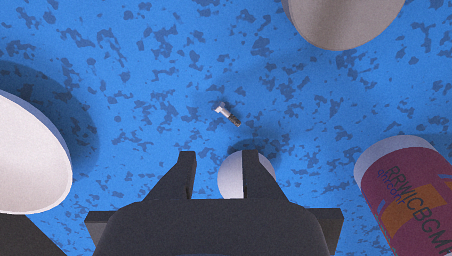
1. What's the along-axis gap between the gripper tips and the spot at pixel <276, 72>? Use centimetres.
5.4 cm
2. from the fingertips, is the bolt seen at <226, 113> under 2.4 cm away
no
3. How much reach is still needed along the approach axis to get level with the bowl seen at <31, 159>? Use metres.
0.052 m
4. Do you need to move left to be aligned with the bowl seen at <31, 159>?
yes
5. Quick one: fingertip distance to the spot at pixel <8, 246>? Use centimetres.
45.0 cm
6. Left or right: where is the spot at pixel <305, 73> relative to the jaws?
right
